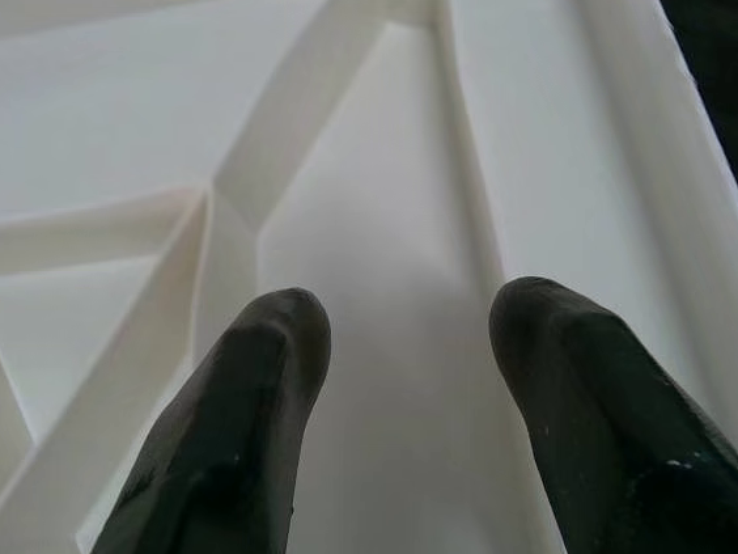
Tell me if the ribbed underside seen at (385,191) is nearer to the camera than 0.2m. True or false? True
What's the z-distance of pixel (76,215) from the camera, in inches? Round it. Around 6in
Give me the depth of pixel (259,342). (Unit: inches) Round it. Around 3in
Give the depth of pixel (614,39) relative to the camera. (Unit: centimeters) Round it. Around 15cm
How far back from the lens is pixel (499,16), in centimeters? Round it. Around 16cm
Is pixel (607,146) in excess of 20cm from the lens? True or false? False
